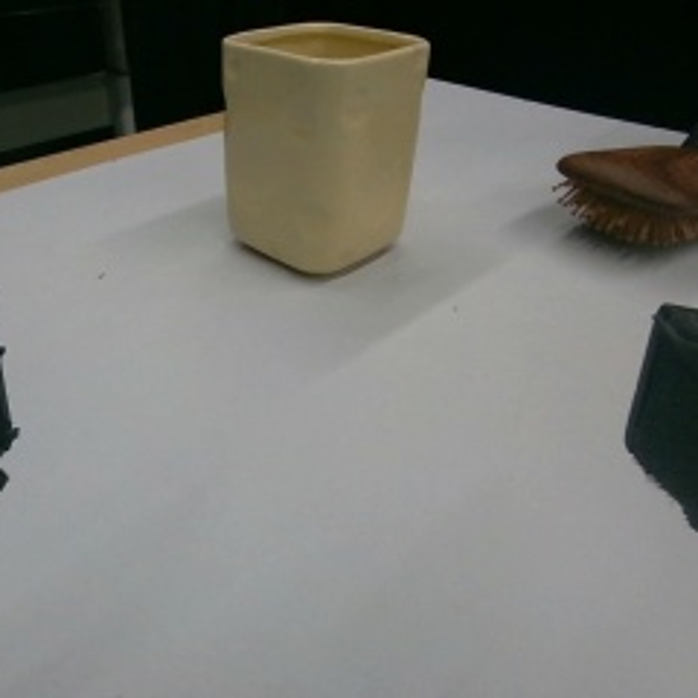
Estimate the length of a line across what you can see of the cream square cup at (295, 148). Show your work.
Actual size ~ 9.7 cm
Endpoints: (225, 148), (414, 148)
Size in the image = 414 - 225 = 189 px
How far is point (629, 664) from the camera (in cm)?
17.3
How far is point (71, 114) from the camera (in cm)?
176.9
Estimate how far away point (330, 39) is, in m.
0.34
